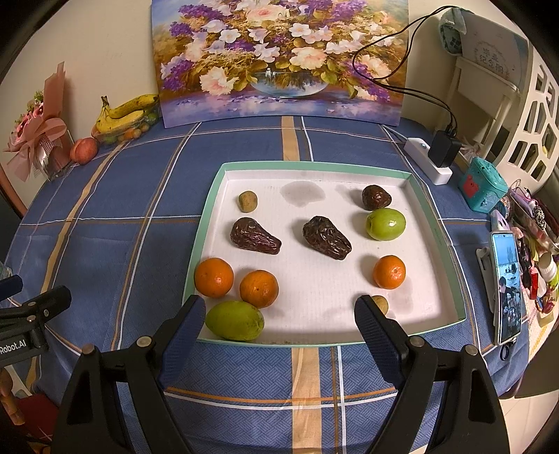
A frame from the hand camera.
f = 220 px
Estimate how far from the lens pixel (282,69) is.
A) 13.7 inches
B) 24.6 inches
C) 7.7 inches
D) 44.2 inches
A
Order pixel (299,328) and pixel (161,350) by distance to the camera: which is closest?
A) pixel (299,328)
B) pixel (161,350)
B
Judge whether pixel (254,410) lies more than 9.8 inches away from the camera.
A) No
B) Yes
A
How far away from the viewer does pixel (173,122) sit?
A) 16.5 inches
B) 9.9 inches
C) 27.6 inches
A
